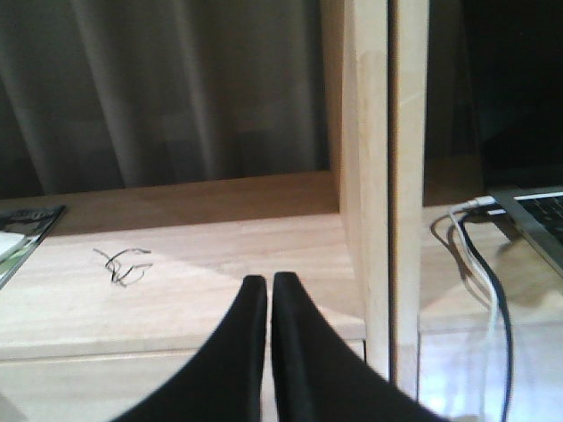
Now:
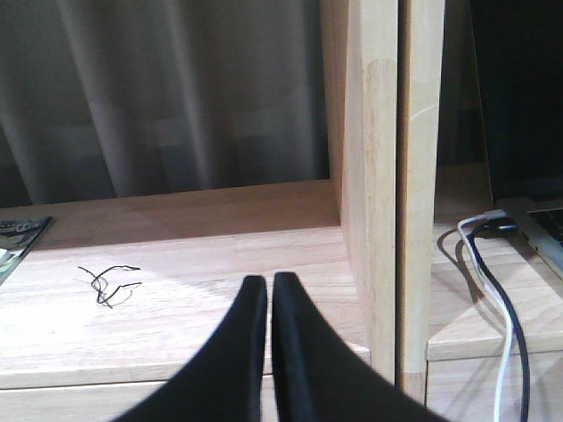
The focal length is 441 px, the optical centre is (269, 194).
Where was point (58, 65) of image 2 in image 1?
[70, 62]
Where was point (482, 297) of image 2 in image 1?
[470, 276]
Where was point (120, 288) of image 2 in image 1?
[133, 268]
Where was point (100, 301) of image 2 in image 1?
[114, 280]
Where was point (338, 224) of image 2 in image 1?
[338, 211]
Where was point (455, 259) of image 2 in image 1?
[447, 242]
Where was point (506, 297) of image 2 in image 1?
[493, 275]
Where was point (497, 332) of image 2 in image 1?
[484, 307]
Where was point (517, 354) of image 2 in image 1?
[502, 328]
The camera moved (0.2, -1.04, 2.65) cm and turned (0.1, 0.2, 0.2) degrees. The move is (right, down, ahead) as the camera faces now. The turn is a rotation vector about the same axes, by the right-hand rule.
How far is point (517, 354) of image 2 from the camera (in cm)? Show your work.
Match in image 1: (502, 328)
Lens distortion: small
With the camera's turn undone = (502, 328) rotated by (-0.1, -0.2, -0.2) degrees = (501, 328)
Shift in y = 328 - 354 = -26 px
Pixels from centre = 328 - 194 = 134 px
Depth = (focal length * move down - pixels from centre * move ahead) / shift = (441 * (-1.04) - 134 * 2.65) / (-26) = (-458.64 - 355.1) / (-26) = -813.74 / (-26) = 31.3 cm
